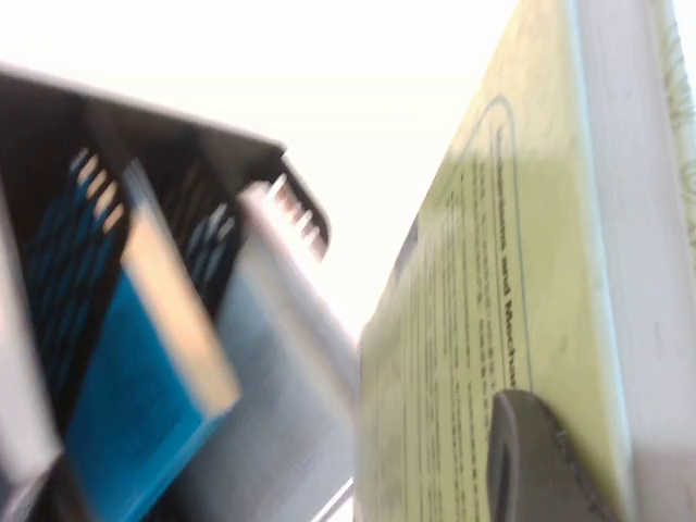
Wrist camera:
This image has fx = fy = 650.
Query: Is the camera more than 5 inches away from the spot at (593, 219)?
Result: No
Query: How far into the scene is the spot at (556, 378), counting from the camera?
Result: About 3.8 inches.
Query: Would you say the spot at (589, 184) or the spot at (511, 196) is farther from the camera?
Result: The spot at (511, 196), I'd say.
Query: depth check: the spot at (555, 128) vs the spot at (74, 421), which is farther
Result: The spot at (74, 421).
